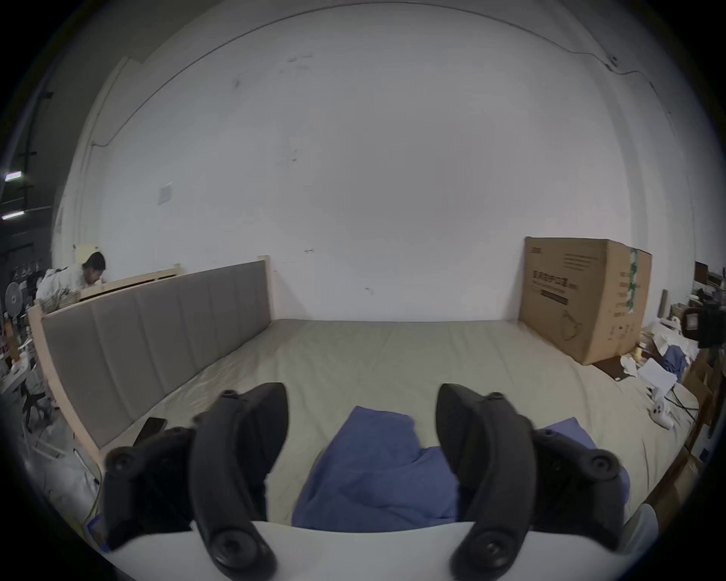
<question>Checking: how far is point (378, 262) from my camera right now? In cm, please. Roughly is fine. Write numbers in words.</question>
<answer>One hundred fourteen centimetres</answer>
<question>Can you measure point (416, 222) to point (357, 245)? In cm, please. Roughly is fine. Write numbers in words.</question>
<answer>Thirty-four centimetres</answer>
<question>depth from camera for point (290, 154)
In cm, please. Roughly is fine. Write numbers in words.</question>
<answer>One hundred five centimetres</answer>
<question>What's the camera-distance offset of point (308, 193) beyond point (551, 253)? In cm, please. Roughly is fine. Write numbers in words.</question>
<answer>Thirty-one centimetres</answer>
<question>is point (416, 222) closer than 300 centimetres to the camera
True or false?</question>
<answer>True</answer>
